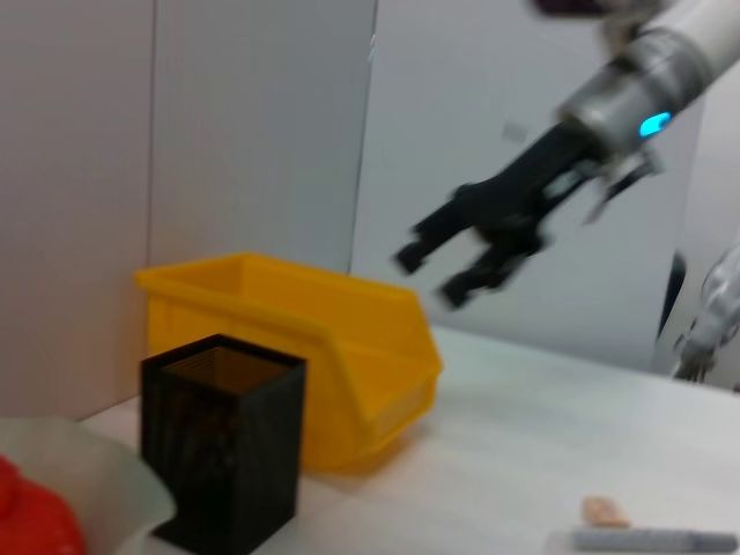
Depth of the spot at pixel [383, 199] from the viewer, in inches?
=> 36 inches.
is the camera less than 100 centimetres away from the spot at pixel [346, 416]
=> Yes.
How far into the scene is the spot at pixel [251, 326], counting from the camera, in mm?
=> 511 millimetres.
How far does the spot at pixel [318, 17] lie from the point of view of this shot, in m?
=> 0.77 metres.
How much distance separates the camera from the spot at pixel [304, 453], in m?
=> 0.51 metres.
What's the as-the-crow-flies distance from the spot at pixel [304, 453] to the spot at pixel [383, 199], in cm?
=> 48 centimetres.
